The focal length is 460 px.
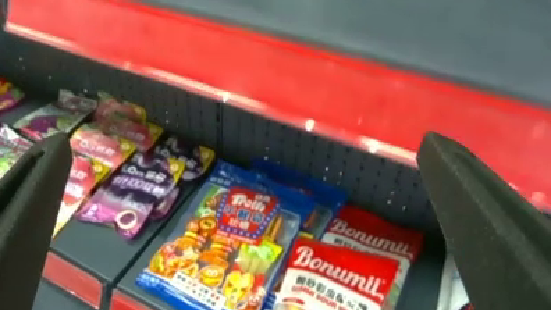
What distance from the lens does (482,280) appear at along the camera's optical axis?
102 millimetres

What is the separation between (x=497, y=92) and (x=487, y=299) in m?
0.135

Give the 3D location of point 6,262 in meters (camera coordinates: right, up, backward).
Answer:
(-0.051, -0.020, -0.080)

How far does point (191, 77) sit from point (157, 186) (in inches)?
18.29

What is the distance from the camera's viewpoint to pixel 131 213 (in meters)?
0.655

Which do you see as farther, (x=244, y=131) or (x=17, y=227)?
(x=244, y=131)

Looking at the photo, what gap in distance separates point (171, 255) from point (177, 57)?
15.27 inches

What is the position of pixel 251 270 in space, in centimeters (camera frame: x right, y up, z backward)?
(-3.1, -14.8, -58.4)

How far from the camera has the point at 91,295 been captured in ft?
1.966

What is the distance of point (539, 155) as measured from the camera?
213 mm

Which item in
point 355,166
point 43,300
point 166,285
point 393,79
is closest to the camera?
point 393,79

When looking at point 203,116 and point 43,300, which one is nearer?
point 203,116

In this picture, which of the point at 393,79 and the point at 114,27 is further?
the point at 114,27

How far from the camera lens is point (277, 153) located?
2.439 feet

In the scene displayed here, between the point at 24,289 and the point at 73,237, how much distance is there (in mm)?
605

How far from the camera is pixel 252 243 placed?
2.011ft

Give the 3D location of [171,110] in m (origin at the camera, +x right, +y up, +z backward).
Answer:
(-0.182, 0.078, -0.790)

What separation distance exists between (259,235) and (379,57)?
432 mm

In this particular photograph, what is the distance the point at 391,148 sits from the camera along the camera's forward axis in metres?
0.233

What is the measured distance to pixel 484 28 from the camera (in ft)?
0.847

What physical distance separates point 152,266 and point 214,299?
96 millimetres

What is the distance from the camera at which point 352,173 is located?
70.5cm

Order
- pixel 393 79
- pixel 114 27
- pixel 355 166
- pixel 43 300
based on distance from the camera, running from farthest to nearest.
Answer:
1. pixel 43 300
2. pixel 355 166
3. pixel 114 27
4. pixel 393 79
